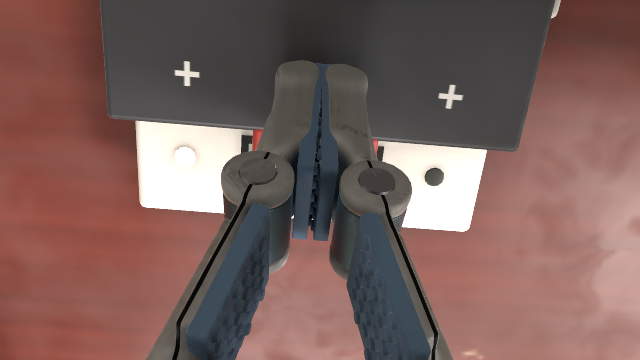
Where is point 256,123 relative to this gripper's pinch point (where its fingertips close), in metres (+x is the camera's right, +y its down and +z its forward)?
(-0.019, -0.003, 0.019)

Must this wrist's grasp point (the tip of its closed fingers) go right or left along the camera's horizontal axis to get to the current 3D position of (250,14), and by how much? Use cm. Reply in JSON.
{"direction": "left", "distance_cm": 1.9}

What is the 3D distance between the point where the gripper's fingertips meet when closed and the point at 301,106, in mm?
17

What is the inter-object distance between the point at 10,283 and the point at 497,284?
25.7 cm

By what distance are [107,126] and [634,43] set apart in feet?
0.782

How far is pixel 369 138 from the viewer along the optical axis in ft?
0.382

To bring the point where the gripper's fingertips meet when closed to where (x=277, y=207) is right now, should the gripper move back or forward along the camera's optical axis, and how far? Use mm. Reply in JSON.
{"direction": "back", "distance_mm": 35}

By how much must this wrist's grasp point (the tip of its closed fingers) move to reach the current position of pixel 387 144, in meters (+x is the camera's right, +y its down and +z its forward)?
(0.027, 0.000, 0.062)

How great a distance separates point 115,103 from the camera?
152 mm

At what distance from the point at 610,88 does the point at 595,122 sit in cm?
1.6

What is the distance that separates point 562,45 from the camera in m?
0.219

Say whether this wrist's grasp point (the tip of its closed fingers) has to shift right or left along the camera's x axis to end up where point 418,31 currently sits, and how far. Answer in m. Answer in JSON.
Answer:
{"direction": "right", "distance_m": 0.029}

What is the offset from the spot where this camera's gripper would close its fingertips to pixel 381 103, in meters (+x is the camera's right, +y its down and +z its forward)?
(0.019, -0.009, 0.017)

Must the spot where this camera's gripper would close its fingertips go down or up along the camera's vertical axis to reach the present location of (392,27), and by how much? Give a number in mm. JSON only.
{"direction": "up", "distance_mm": 30}

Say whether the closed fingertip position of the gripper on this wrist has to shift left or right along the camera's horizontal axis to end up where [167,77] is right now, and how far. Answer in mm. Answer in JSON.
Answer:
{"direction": "left", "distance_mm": 45}

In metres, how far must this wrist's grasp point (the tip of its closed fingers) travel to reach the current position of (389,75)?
0.031

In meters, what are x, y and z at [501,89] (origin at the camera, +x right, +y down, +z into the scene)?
(0.055, -0.027, 0.152)

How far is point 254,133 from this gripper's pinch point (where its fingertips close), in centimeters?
2.9

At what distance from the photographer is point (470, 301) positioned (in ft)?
0.882

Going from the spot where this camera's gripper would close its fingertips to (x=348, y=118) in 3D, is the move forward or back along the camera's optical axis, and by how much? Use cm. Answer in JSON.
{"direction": "back", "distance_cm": 1.7}
